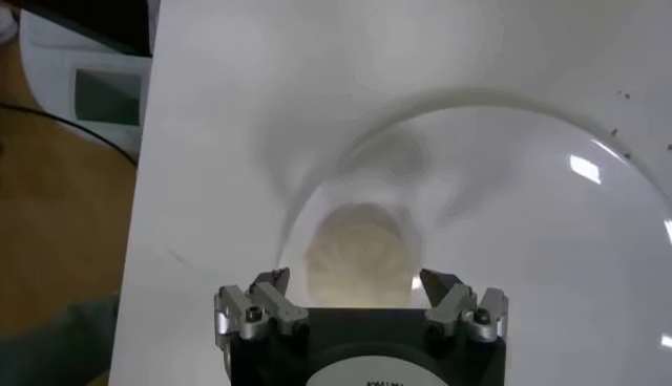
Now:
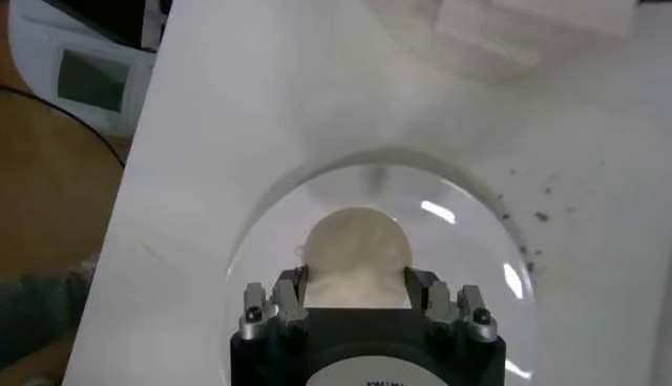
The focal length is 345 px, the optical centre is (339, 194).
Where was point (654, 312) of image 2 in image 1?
out of view
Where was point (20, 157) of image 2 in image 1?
[54, 189]
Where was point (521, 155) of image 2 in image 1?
[635, 73]
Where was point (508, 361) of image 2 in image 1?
[666, 349]
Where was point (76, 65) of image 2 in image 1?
[91, 85]
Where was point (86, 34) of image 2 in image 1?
[96, 50]
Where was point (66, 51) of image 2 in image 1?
[79, 71]
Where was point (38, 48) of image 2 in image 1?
[53, 73]
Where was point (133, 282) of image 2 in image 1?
[165, 297]
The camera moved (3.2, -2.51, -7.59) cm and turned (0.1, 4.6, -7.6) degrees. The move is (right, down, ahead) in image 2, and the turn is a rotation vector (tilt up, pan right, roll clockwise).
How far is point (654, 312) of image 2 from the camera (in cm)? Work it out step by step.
Match in image 1: out of view, so can't triangulate
Estimated depth ≈ 37.4 cm
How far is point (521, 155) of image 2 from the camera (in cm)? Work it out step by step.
Match in image 1: (635, 73)
Lens distortion: small
Without the rotation = (635, 73) rotated by (-0.1, -4.6, 7.6) degrees = (602, 117)
Parallax in x = 602 − 521 = 81 px
Pixels from centre = 602 − 339 = 263 px
Depth = (focal length × move right − pixels from centre × move ahead) ÷ parallax = (345 × 3.2 − 263 × (-7.59)) ÷ 81 = (1104 − (-1996.17)) ÷ 81 = 3100.17 ÷ 81 = 38.3 cm
